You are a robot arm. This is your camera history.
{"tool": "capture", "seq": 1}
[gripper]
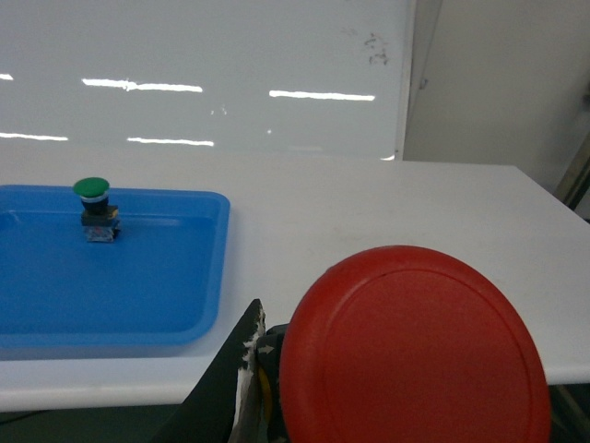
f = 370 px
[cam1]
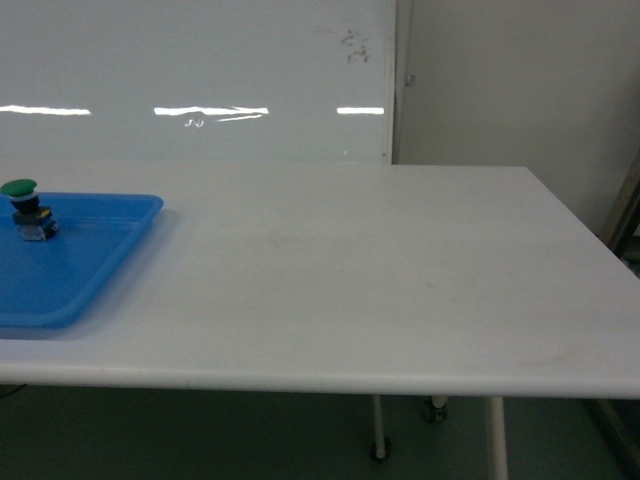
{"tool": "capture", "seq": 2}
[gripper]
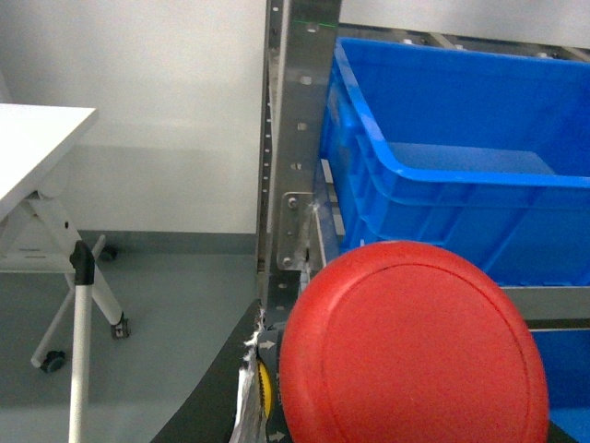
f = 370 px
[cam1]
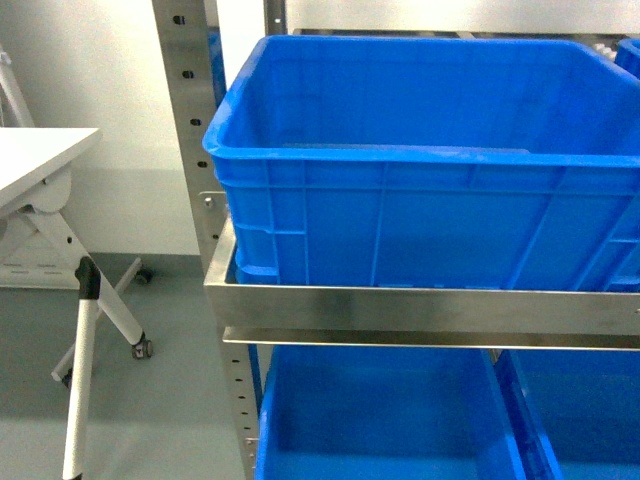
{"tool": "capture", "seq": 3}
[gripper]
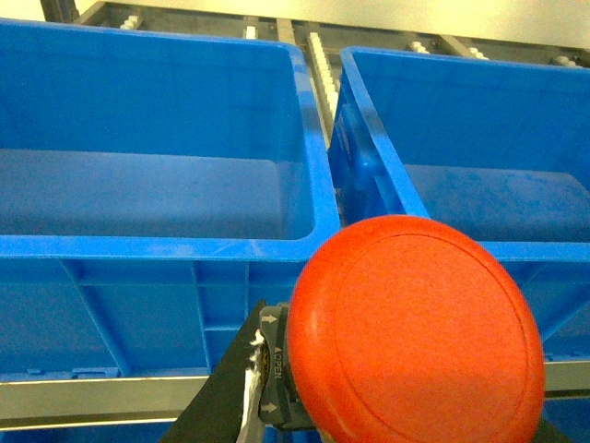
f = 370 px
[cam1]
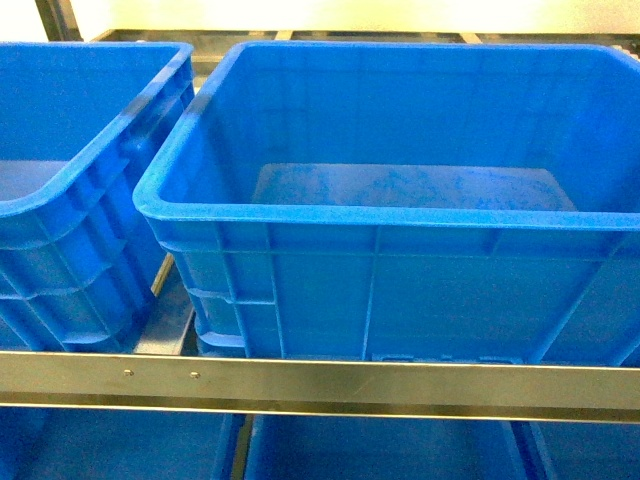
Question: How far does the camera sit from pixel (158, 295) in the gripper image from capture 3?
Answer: approx. 8.5 inches

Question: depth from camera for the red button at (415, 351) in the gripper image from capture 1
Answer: approx. 2.4 inches

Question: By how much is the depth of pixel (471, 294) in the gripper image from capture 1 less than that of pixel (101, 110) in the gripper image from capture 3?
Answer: 15.0 inches

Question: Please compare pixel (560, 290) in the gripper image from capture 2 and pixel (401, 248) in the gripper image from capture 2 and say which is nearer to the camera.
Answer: pixel (401, 248) in the gripper image from capture 2

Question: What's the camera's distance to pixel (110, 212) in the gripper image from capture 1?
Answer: approx. 17.6 inches

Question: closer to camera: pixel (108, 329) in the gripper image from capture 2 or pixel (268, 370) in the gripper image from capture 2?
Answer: pixel (268, 370) in the gripper image from capture 2

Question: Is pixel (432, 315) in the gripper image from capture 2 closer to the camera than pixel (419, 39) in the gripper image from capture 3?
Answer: yes

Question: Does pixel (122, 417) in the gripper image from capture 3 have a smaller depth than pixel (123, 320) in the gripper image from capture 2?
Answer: yes

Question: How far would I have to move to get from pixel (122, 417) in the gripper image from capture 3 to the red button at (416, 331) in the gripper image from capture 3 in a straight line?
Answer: approx. 13.6 inches

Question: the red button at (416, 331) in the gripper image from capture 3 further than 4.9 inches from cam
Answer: no

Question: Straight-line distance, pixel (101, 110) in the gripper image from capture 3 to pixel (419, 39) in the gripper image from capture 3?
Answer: approx. 35.3 inches

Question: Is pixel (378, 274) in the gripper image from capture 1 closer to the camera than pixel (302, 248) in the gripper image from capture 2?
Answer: yes

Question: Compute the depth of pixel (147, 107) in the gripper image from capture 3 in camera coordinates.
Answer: approx. 17.7 inches

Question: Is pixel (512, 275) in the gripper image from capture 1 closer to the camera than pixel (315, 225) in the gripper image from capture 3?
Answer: no

